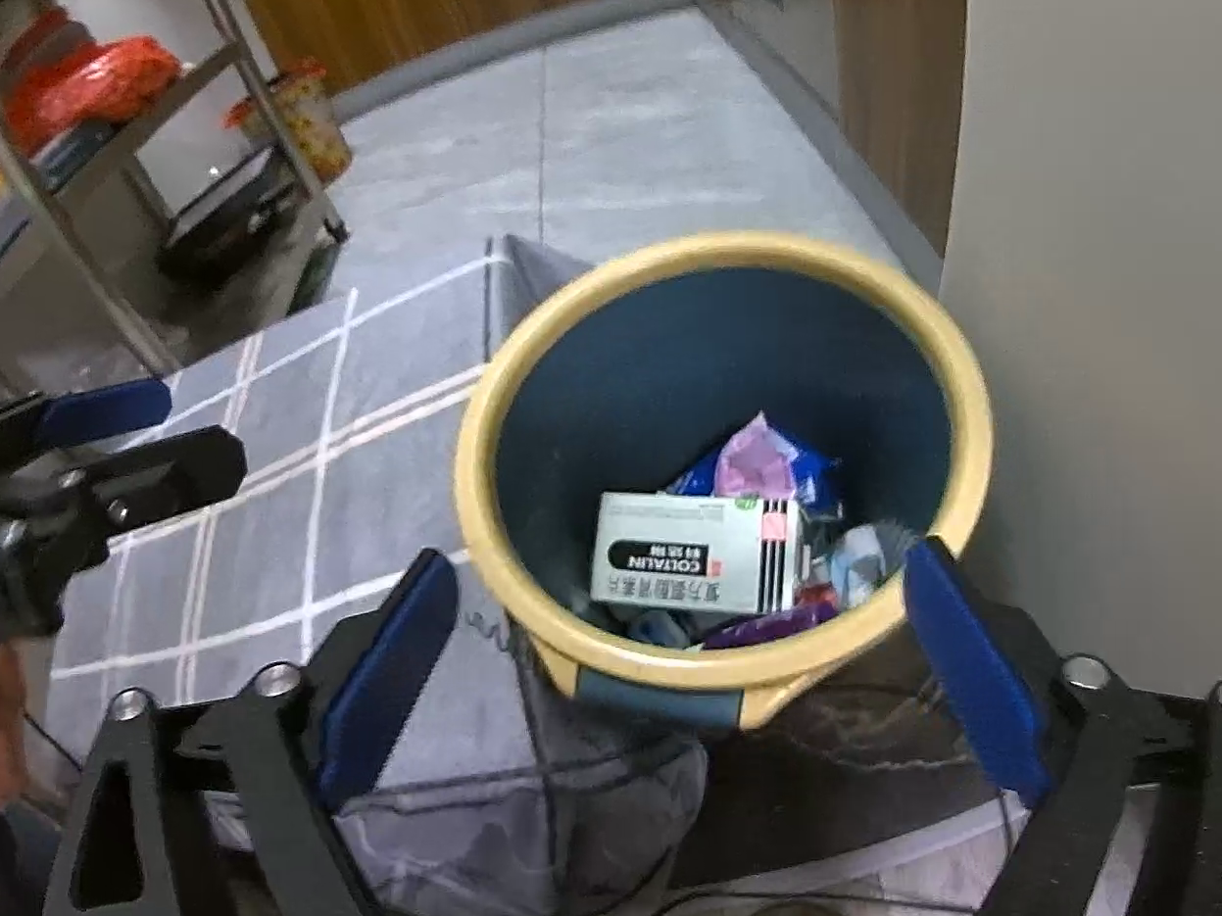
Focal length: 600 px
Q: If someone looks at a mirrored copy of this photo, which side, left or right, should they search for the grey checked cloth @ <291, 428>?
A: right
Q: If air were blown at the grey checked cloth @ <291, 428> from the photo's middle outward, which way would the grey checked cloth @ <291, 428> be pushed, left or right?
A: left
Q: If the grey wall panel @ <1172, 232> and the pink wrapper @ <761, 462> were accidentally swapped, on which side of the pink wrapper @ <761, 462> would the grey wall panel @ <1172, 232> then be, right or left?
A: left
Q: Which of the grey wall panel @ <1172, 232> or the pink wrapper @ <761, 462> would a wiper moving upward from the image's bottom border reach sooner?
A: the pink wrapper
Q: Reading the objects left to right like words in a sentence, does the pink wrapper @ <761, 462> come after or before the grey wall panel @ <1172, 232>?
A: before
